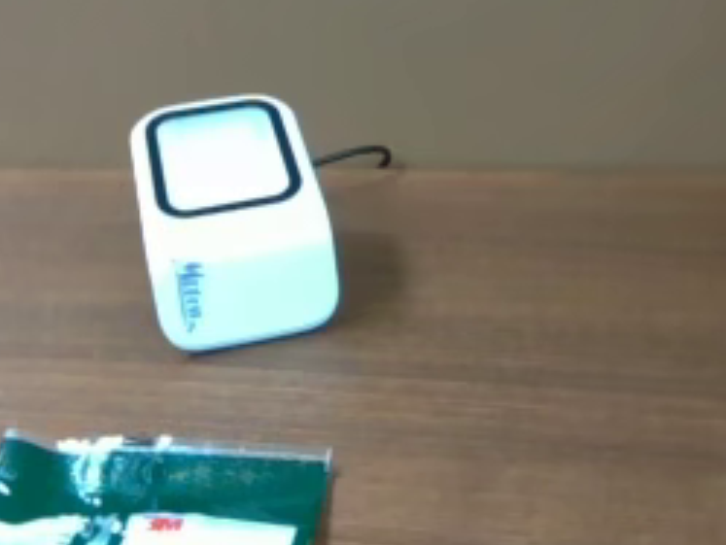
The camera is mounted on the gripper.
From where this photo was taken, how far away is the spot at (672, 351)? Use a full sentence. The estimated depth of the spot at (672, 351) from the camera is 43.8 cm.
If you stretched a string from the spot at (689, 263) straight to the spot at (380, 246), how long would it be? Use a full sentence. The spot at (380, 246) lies at a distance from the spot at (689, 263) of about 16.9 cm.
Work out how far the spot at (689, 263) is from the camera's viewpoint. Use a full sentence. The spot at (689, 263) appears at a camera distance of 50.4 cm.
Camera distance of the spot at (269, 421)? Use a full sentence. Measured from the camera, the spot at (269, 421) is 41.5 cm away.
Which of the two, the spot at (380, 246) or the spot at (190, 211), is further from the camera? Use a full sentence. Looking at the spot at (380, 246) and the spot at (190, 211), the one further back is the spot at (380, 246).
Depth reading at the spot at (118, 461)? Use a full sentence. The camera is separated from the spot at (118, 461) by 38.7 cm.
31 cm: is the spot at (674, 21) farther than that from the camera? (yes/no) Yes.
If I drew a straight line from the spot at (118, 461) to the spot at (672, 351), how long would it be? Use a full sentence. The direct distance between the spot at (118, 461) and the spot at (672, 351) works out to 24.9 cm.
